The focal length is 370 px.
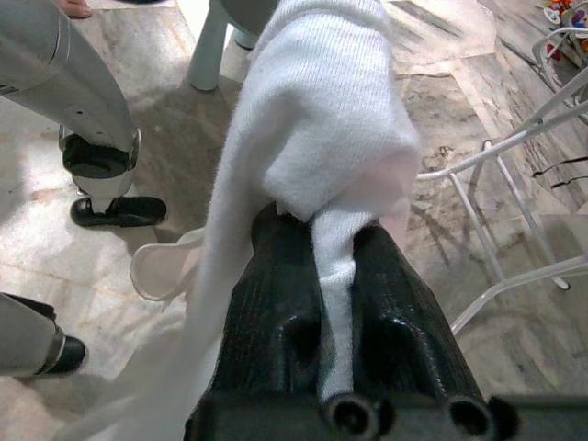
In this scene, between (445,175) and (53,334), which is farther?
(445,175)

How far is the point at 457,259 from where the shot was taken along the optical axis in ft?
3.517

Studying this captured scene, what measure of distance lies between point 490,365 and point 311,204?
1.125 metres

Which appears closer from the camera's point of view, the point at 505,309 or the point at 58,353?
the point at 58,353

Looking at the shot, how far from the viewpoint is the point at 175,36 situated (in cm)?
104.0

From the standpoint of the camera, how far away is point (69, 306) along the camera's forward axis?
2.289ft

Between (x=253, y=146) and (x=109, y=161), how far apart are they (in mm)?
442

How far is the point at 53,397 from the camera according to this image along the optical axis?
64.1 cm

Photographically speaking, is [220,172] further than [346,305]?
Yes

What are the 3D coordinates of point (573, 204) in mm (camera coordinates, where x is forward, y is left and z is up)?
(1349, -1023, 42)

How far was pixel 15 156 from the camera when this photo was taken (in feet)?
2.481

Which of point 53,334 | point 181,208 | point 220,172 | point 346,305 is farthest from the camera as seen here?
point 181,208

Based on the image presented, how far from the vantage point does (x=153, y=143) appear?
35.34 inches

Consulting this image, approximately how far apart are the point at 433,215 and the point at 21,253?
100.7 centimetres

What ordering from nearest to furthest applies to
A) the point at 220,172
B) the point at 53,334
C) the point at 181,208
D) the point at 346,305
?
the point at 346,305
the point at 220,172
the point at 53,334
the point at 181,208

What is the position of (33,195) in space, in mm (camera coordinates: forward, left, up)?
(742, 515, 41)

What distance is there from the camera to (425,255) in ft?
3.405

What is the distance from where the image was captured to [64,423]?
63.3cm

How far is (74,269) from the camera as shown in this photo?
721 mm

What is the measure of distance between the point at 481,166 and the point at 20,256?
4.227 feet

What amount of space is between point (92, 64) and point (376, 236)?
0.372 metres

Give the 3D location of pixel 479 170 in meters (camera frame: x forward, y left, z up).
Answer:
(1.233, -0.619, 0.151)
